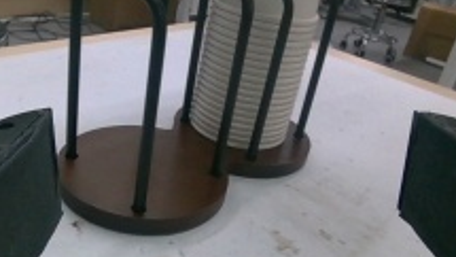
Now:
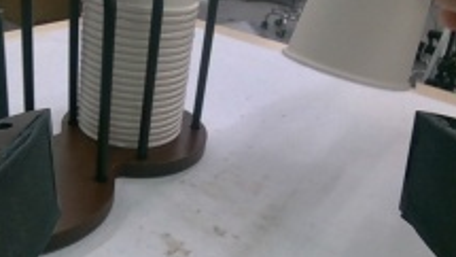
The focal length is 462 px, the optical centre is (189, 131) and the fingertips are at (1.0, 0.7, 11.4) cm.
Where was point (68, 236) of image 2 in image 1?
[188, 222]
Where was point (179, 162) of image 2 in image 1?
[283, 167]
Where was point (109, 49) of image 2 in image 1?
[240, 55]
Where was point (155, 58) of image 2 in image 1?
[278, 65]
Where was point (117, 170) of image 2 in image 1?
[228, 168]
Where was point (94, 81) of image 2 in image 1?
[215, 83]
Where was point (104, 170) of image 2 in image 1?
[219, 166]
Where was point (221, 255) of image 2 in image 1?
out of view
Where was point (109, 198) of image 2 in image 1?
[223, 192]
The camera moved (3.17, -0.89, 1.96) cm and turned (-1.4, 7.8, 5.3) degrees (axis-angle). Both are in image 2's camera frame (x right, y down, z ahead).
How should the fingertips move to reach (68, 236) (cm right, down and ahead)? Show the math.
Same point in image 1: (188, 222)
Lens distortion: small
With the camera's turn undone = (188, 222) rotated by (1.4, -7.8, -5.3) degrees = (133, 214)
Parallax in x = 133 - 68 = 65 px
Pixels from centre = 133 - 189 = -56 px
Depth = (focal length * move right - pixels from centre * move ahead) / parallax = (462 * 3.17 - (-56) * 1.96) / 65 = (1464.54 - (-109.76)) / 65 = 1574.3 / 65 = 24.2 cm
Right of the camera = (x - centre x) * depth / focal length = (68 - 189) * 24.2 / 462 = -6.3 cm
Down from the camera = (y - centre y) * depth / focal length = (236 - 131) * 24.2 / 462 = 5.5 cm
From the fingertips = (right, down, depth) - fingertips = (-6.3, 5.5, 24.2) - (1.0, 0.7, 11.4) = (-7.3, 4.8, 12.8) cm
Would the fingertips close on that exact spot? no
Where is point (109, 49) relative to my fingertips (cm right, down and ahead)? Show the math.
Same point in image 1: (240, 55)
Lens distortion: small
With the camera's turn undone = (240, 55) rotated by (1.4, -7.8, -5.3) degrees = (169, 42)
Parallax in x = 169 - 109 = 60 px
Pixels from centre = 169 - 189 = -20 px
Depth = (focal length * move right - pixels from centre * move ahead) / parallax = (462 * 3.17 - (-20) * 1.96) / 60 = (1464.54 - (-39.2)) / 60 = 1503.74 / 60 = 25.1 cm
Right of the camera = (x - centre x) * depth / focal length = (109 - 189) * 25.1 / 462 = -4.3 cm
Down from the camera = (y - centre y) * depth / focal length = (49 - 131) * 25.1 / 462 = -4.5 cm
From the fingertips = (right, down, depth) - fingertips = (-4.3, -4.5, 25.1) - (1.0, 0.7, 11.4) = (-5.3, -5.2, 13.7) cm
Would the fingertips close on that exact spot? no
